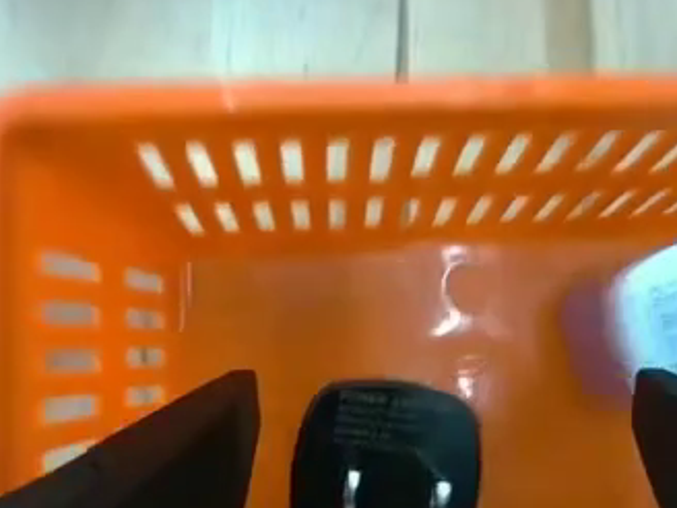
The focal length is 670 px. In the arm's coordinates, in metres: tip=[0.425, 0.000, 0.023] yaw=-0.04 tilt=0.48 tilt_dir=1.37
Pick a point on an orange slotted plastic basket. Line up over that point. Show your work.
Orange slotted plastic basket: at (469, 312)
Where the gripper would land: (427, 387)
Gap right in the picture ≈ 0.009 m
Gap up in the picture ≈ 0.015 m
Picture right, in the arm's axes = (cos(yaw), sin(yaw)) = (cos(-0.04), sin(-0.04)) = (0.999, -0.040)
Picture up, in the arm's axes = (-sin(yaw), cos(yaw)) = (0.040, 0.999)
Move = gap right × picture right + gap up × picture up = 0.009 × (0.999, -0.040) + 0.015 × (0.040, 0.999) = (0.010, 0.015) m
New position = tip + move = (0.425, 0.000) + (0.010, 0.015) = (0.435, 0.015) m
Distance to move = √(0.010² + 0.015²) = 0.018 m
Lined up to begin with (within 0.02 m)? 0.018 < 0.02, so yes
